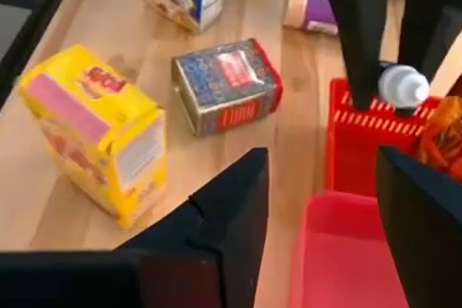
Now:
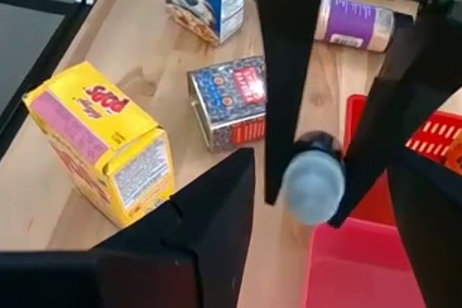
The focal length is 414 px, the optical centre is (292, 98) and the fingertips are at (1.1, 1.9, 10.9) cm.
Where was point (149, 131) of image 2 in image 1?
[149, 111]
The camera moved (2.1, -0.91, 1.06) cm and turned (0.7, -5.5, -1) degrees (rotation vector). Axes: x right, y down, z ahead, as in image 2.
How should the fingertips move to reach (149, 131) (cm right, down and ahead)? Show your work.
In image 1: (149, 111)
Lens distortion: small
Corrected for the turn = (149, 111) rotated by (-0.7, 5.5, 1) degrees = (192, 114)
Shift in x = 192 − 149 = 43 px
Pixels from centre = 192 − 292 = -100 px
Depth = (focal length × move right − pixels from centre × move ahead) / shift = (414 × 2.1 − (-100) × 1.06) / 43 = (869.4 − (-106)) / 43 = 975.4 / 43 = 22.7 cm
Right of the camera = (x − centre x) × depth / focal length = (149 − 292) × 22.7 / 414 = -7.8 cm
Down from the camera = (y − centre y) × depth / focal length = (131 − 98) × 22.7 / 414 = 1.8 cm
From the fingertips = (right, down, depth) − fingertips = (-7.8, 1.8, 22.7) − (1.1, 1.9, 10.9) = (-8.9, -0.1, 11.8) cm
Between the fingers? no
